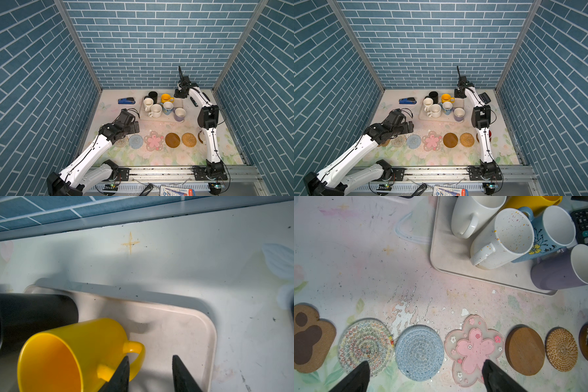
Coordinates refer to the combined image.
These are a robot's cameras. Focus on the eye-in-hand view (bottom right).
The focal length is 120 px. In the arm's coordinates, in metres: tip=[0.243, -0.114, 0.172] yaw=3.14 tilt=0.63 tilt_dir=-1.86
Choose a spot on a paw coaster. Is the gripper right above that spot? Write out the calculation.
Paw coaster: pixel (297, 339)
Going straight down, the gripper lands at: (409, 333)
Offset right in the picture ≈ -0.203 m
Offset up in the picture ≈ -0.001 m
Picture right, in the arm's axes = (cos(yaw), sin(yaw)) = (cos(3.14), sin(3.14)) = (-1.000, 0.002)
Picture up, in the arm's axes = (-sin(yaw), cos(yaw)) = (-0.002, -1.000)
Move = offset right * picture right + offset up * picture up = -0.203 * (-1.000, 0.002) + (-0.001) * (-0.002, -1.000) = (0.203, 0.001) m
New position = tip + move = (0.243, -0.114) + (0.203, 0.001) = (0.446, -0.113) m
Distance to move = sqrt(0.203^2 + 0.001^2) = 0.203 m
Lined up (within 0.02 m)? 0.203 >= 0.02, so no
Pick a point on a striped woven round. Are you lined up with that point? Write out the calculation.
Striped woven round: pixel (364, 346)
Going straight down, the gripper lands at: (409, 333)
Offset right in the picture ≈ -0.088 m
Offset up in the picture ≈ -0.020 m
Picture right, in the arm's axes = (cos(yaw), sin(yaw)) = (cos(3.14), sin(3.14)) = (-1.000, 0.002)
Picture up, in the arm's axes = (-sin(yaw), cos(yaw)) = (-0.002, -1.000)
Move = offset right * picture right + offset up * picture up = -0.088 * (-1.000, 0.002) + (-0.020) * (-0.002, -1.000) = (0.088, 0.020) m
New position = tip + move = (0.243, -0.114) + (0.088, 0.020) = (0.331, -0.094) m
Distance to move = sqrt(0.088^2 + 0.020^2) = 0.090 m
Lined up (within 0.02 m)? 0.090 >= 0.02, so no
